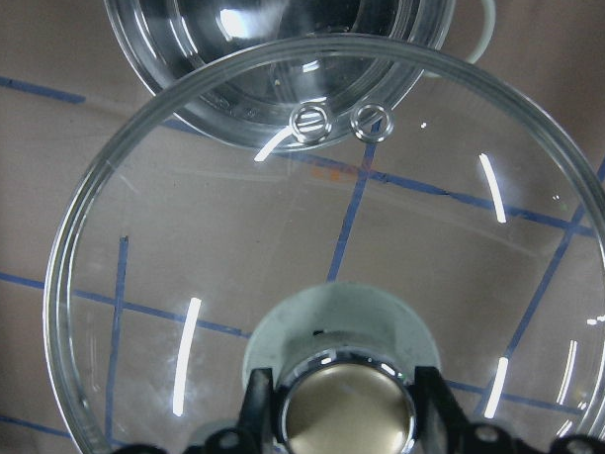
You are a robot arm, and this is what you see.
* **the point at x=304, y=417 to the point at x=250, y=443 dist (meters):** 0.030
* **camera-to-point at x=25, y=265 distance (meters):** 0.569
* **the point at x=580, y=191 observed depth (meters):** 0.191
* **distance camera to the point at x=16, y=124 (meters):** 0.503
